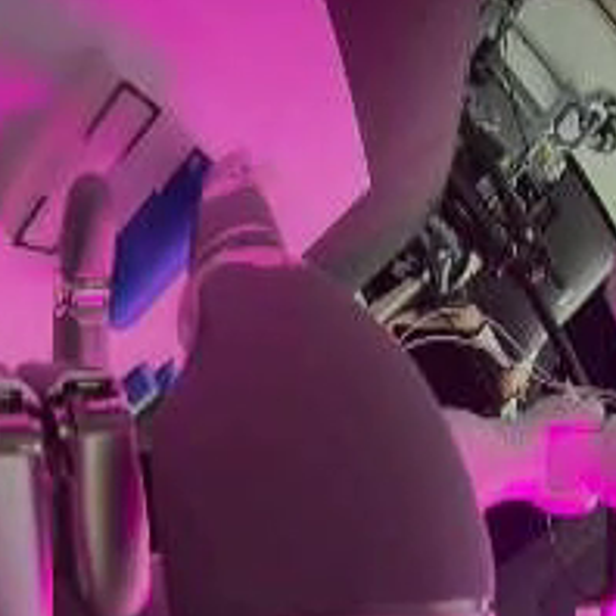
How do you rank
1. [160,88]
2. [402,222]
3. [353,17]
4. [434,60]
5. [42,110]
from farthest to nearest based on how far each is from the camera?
[402,222], [434,60], [353,17], [160,88], [42,110]

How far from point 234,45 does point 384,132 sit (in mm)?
188

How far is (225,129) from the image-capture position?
6.67 inches

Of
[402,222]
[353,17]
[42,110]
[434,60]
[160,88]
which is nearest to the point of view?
[42,110]

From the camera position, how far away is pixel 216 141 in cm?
17.1

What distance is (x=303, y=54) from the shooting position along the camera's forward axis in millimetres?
172

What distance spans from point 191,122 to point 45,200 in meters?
0.064

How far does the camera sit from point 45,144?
0.346 ft

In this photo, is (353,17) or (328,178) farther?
(328,178)

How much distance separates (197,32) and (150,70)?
0.018 m

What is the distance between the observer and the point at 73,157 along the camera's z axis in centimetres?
11.0

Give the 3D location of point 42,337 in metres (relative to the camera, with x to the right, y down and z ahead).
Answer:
(-0.125, 0.011, 0.172)

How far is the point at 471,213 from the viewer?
0.708m

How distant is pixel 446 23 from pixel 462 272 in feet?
4.372

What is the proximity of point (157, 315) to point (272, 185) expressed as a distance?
9.3cm

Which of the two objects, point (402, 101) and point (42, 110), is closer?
point (42, 110)

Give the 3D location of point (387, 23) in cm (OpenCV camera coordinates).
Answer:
(4.7, -11.3, 20.2)

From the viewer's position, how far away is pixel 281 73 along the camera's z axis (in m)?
0.170

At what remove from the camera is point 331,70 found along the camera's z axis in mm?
197

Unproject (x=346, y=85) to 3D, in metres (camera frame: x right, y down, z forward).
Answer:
(0.025, -0.093, 0.217)

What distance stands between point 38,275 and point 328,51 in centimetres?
15.1

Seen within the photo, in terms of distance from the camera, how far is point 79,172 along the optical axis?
0.110m
